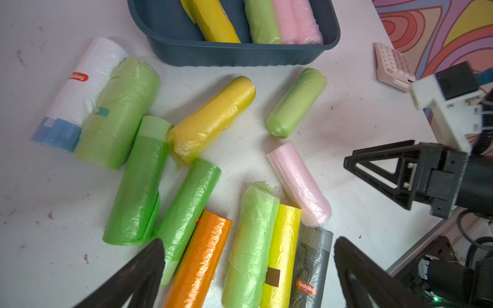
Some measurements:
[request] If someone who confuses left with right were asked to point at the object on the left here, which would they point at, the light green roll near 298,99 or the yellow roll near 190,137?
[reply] the light green roll
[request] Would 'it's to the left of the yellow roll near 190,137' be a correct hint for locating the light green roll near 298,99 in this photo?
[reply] no
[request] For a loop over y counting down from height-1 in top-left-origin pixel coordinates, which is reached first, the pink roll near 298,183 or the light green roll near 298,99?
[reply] the pink roll
